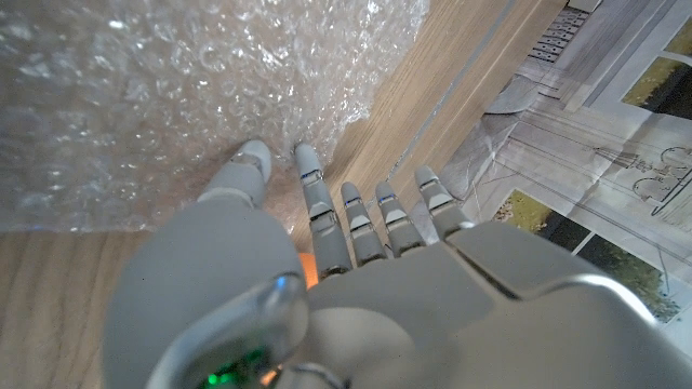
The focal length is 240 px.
Depth reading at pixel 523,78?
A: 239 millimetres B: 117 millimetres C: 489 millimetres D: 57 millimetres
Answer: C
Compute the depth of pixel 191,173 in camera coordinates.
A: 219 millimetres B: 132 millimetres C: 364 millimetres D: 80 millimetres
Answer: B
Tell me the distance from the viewpoint to pixel 151,156.
A: 201 millimetres B: 114 millimetres
Answer: B
